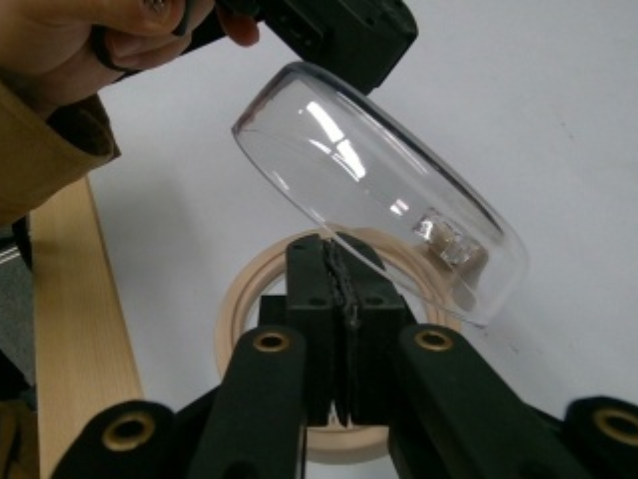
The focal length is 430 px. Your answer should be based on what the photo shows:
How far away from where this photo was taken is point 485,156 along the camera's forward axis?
0.303 meters

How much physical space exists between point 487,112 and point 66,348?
328 mm

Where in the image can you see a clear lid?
(379, 188)

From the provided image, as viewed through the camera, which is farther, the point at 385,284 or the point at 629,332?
the point at 629,332

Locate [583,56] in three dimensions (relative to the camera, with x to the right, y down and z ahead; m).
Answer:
(0.209, -0.145, 0.358)

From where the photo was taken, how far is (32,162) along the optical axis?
0.206m

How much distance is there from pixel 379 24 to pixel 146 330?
0.201 m

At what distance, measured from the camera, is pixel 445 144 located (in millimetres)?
316

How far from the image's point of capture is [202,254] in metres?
0.278

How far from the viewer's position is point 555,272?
0.243 metres

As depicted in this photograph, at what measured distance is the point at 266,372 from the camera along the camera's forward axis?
0.201 ft

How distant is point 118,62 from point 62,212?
7.00 inches

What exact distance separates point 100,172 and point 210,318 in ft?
0.585

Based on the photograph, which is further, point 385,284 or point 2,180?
point 2,180

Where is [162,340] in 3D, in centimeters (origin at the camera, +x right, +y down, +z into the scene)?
(-9.0, 5.8, 24.4)

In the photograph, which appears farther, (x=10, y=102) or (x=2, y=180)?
(x=2, y=180)

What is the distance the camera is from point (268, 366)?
0.063 metres

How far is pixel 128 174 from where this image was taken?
1.102 feet
